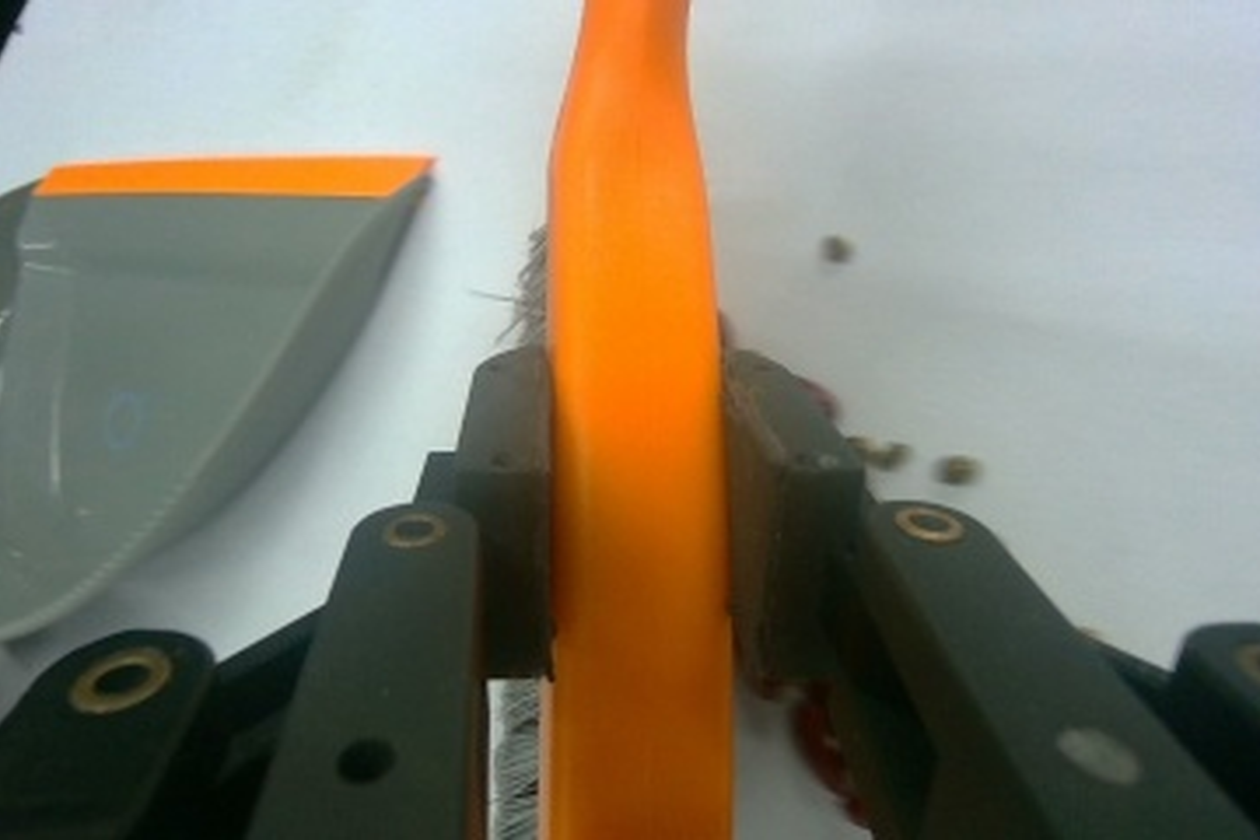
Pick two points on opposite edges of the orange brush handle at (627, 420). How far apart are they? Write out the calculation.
Actual span ≈ 1.8 cm
Opposite edges: (558, 420), (719, 420)
Span in pixels = 719 - 558 = 161 px
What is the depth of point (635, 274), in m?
0.087
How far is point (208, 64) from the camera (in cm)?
26.4
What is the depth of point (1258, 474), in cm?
11.3
